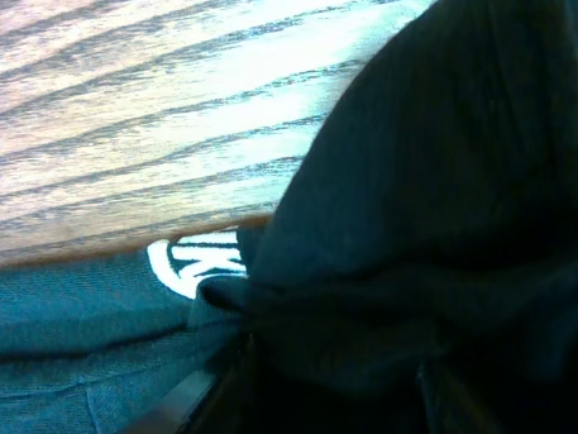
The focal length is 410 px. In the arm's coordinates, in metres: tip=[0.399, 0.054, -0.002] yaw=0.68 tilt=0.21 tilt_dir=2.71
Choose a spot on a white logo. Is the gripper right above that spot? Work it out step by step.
White logo: at (206, 251)
Where the gripper would land: (340, 355)
Offset right in the image ~ -0.036 m
Offset up in the image ~ 0.020 m
Image right, in the arm's axes = (cos(yaw), sin(yaw)) = (cos(0.68), sin(0.68)) = (0.778, 0.629)
Image up, in the arm's axes = (-sin(yaw), cos(yaw)) = (-0.629, 0.778)
Move = offset right * image right + offset up * image up = -0.036 * (0.778, 0.629) + 0.020 * (-0.629, 0.778) = (-0.041, -0.007) m
Target = tip + move = (0.399, 0.054) + (-0.041, -0.007) = (0.358, 0.047) m
Distance to move = sqrt((-0.041)**2 + (-0.007)**2) = 0.042 m
Lined up (within 0.02 m)? 0.042 >= 0.02, so no
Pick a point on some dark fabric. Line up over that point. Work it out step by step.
Dark fabric: at (495, 287)
Where the gripper would land: (340, 355)
Offset right in the image ~ 0.033 m
Offset up in the image ~ 0.018 m
Image right, in the arm's axes = (cos(yaw), sin(yaw)) = (cos(0.68), sin(0.68)) = (0.778, 0.629)
Image up, in the arm's axes = (-sin(yaw), cos(yaw)) = (-0.629, 0.778)
Move = offset right * image right + offset up * image up = 0.033 * (0.778, 0.629) + 0.018 * (-0.629, 0.778) = (0.014, 0.035) m
Target = tip + move = (0.399, 0.054) + (0.014, 0.035) = (0.413, 0.089) m
Distance to move = sqrt(0.014**2 + 0.035**2) = 0.038 m
Lined up before the move (within 0.02 m)? 0.038 >= 0.02, so no
